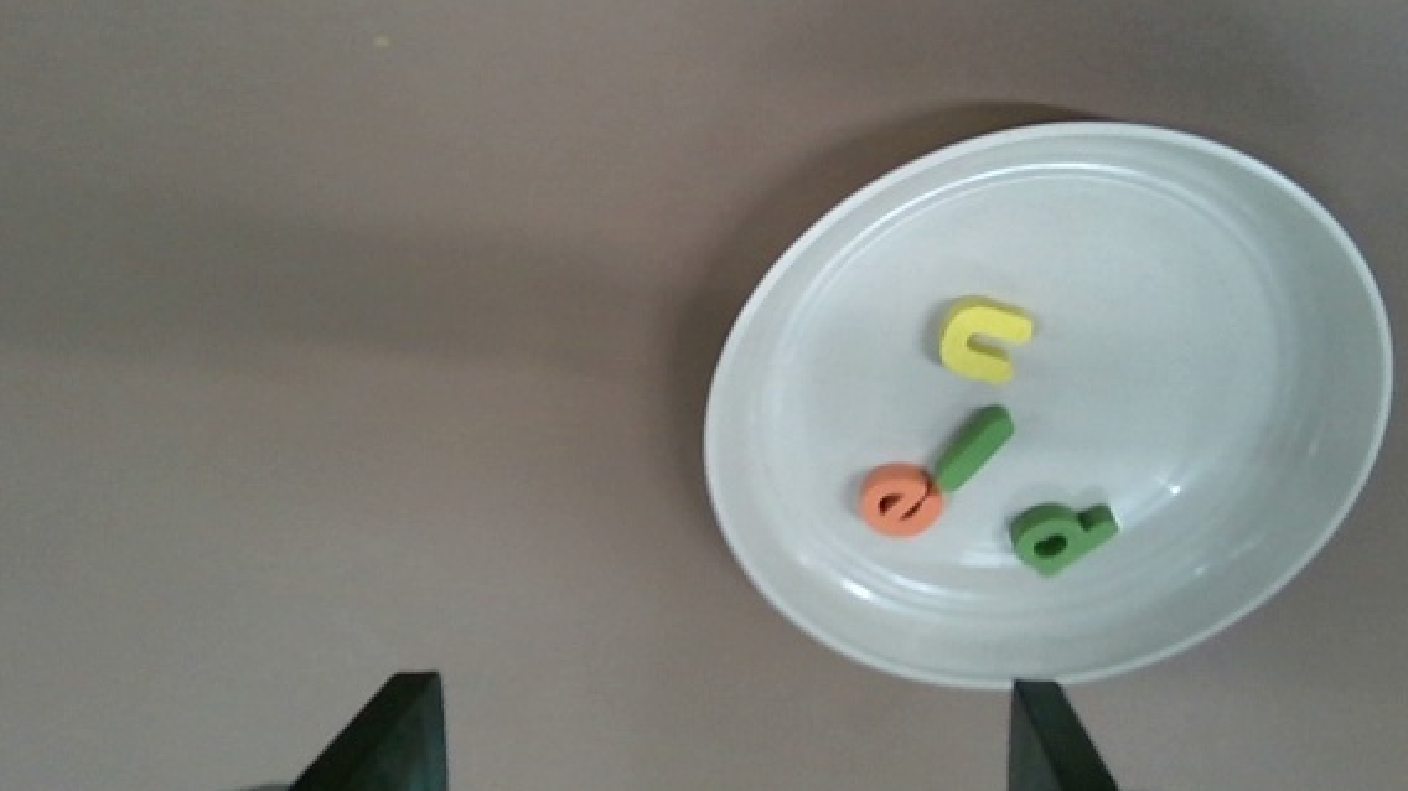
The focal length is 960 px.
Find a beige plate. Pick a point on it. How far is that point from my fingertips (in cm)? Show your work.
Where the fingertips would meet: at (736, 700), depth: about 16.4 cm
Beige plate: at (1215, 286), depth: about 27.5 cm
Ahead = object depth - fingertip depth = 27.5 - 16.4 = 11.1 cm
Right of the fingertips: about 13.1 cm
Down from the fingertips: about -7.8 cm
Straight-line distance = sqrt(ahead^2 + right^2 + down^2) = sqrt(11.1^2 + 13.1^2 + (-7.8)^2) = 18.9 cm
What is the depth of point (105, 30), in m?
0.243
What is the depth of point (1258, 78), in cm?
25.1
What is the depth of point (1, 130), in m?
0.256
